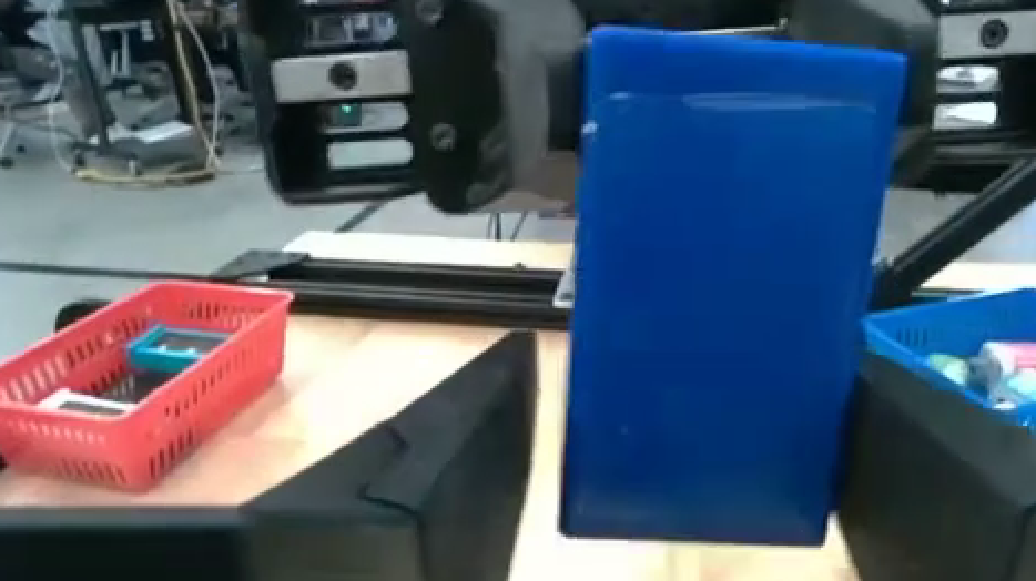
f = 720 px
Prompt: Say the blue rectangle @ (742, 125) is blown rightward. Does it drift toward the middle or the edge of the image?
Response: The edge.

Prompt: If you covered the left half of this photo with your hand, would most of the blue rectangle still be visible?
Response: Yes.

